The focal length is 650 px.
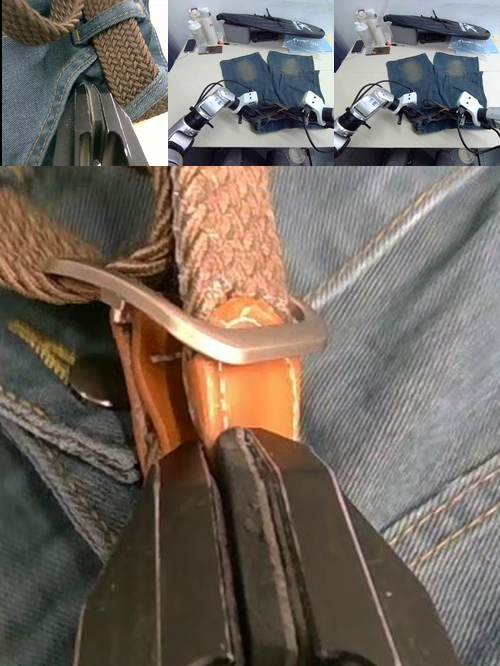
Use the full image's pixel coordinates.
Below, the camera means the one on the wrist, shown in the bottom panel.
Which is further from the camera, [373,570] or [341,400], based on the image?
[341,400]

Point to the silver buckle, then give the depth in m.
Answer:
(197, 325), 0.089 m

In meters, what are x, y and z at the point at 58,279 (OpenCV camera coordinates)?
(-0.035, -0.025, 0.117)

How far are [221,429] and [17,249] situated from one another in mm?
64

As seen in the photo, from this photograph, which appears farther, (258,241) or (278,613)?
(258,241)

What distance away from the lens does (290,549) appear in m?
0.068

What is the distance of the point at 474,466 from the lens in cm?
15.0

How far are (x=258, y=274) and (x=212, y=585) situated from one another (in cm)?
5.5

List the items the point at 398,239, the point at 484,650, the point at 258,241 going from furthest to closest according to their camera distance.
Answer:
the point at 398,239 → the point at 484,650 → the point at 258,241

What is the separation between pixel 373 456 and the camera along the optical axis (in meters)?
0.148

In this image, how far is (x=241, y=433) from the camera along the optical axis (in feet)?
0.290

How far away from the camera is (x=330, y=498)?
0.239 feet

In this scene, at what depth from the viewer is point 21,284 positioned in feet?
0.390

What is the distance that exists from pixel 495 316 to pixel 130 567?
0.125m

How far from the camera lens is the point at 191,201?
0.098 meters

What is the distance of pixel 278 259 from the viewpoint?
10.5 cm

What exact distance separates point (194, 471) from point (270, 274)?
0.129 ft

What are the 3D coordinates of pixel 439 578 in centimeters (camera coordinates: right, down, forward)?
(3.9, 3.4, 14.0)
